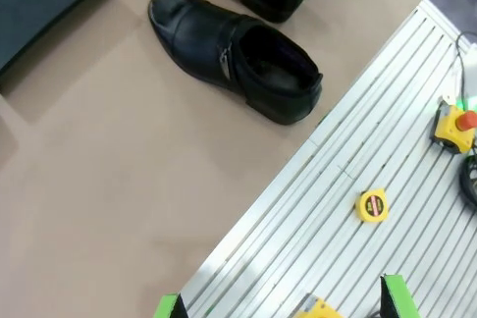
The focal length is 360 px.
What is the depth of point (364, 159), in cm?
66.7
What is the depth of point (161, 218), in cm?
42.8
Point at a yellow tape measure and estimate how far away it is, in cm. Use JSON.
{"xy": [372, 205], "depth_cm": 63.8}
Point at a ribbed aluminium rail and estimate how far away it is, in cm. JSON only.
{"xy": [375, 148], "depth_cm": 67.6}
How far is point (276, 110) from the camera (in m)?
0.436
